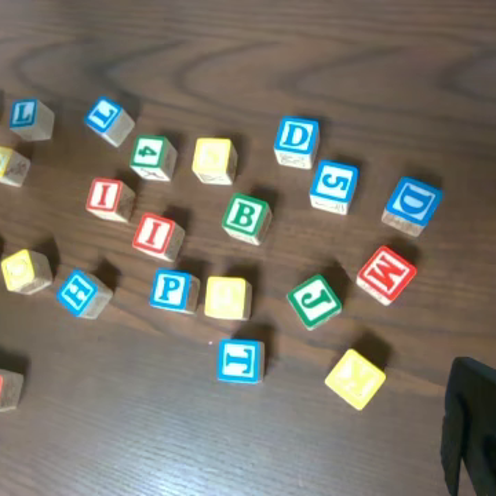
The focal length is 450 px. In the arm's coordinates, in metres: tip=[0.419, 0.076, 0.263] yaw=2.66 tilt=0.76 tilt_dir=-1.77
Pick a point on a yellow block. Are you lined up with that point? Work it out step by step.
Yellow block: at (356, 379)
Where the gripper would land if it went straight down: (295, 391)
Error right in the picture ≈ 0.044 m
Error up in the picture ≈ 0.008 m
Picture right, in the arm's axes = (cos(yaw), sin(yaw)) = (cos(2.66), sin(2.66)) = (-0.886, 0.463)
Picture up, in the arm's axes = (-sin(yaw), cos(yaw)) = (-0.463, -0.886)
Move = error right * picture right + error up * picture up = 0.044 * (-0.886, 0.463) + 0.008 * (-0.463, -0.886) = (-0.043, 0.013) m
Goal = tip + move = (0.419, 0.076) + (-0.043, 0.013) = (0.376, 0.089) m
Distance to move = sqrt((-0.043)^2 + 0.013^2) = 0.045 m
Lined up (within 0.02 m)? 0.045 >= 0.02, so no
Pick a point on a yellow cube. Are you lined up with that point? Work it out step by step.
Yellow cube: at (228, 290)
Where the gripper would land if it went straight down: (295, 391)
Error right in the picture ≈ -0.045 m
Error up in the picture ≈ 0.075 m
Picture right, in the arm's axes = (cos(yaw), sin(yaw)) = (cos(2.66), sin(2.66)) = (-0.886, 0.463)
Picture up, in the arm's axes = (-sin(yaw), cos(yaw)) = (-0.463, -0.886)
Move = error right * picture right + error up * picture up = -0.045 * (-0.886, 0.463) + 0.075 * (-0.463, -0.886) = (0.005, -0.087) m
Goal = tip + move = (0.419, 0.076) + (0.005, -0.087) = (0.424, -0.011) m
Distance to move = sqrt(0.005^2 + (-0.087)^2) = 0.087 m
Lined up (within 0.02 m)? 0.087 >= 0.02, so no
